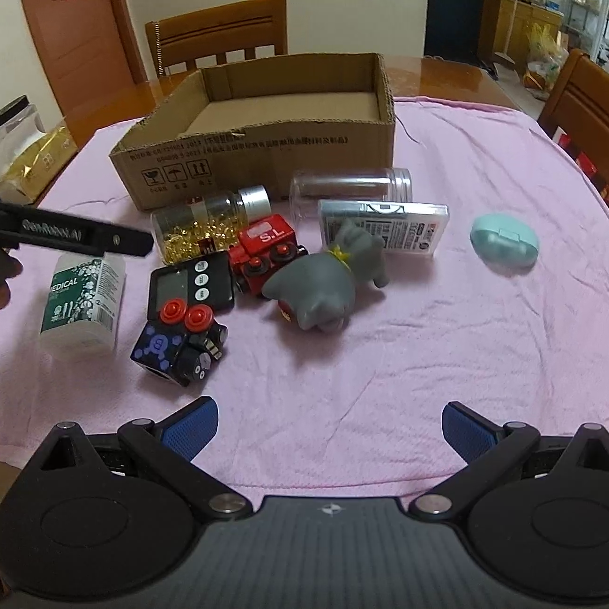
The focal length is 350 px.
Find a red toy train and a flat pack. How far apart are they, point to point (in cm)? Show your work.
Red toy train: pixel (266, 248), depth ≈ 23.4 cm
Flat pack: pixel (385, 225), depth ≈ 22.6 cm
Gap across the image ≈ 8.2 cm
Depth gap = 23.4 - 22.6 = 0.8 cm
Distance = sqrt(gap across the image^2 + depth gap^2) = sqrt(8.2^2 + 0.8^2) = 8.2 cm
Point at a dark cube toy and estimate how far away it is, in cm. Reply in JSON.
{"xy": [177, 345], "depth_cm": 19.6}
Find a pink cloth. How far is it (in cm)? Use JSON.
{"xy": [437, 328], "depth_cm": 22.6}
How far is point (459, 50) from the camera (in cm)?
277.0
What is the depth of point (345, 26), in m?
1.468
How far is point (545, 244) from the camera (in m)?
0.260
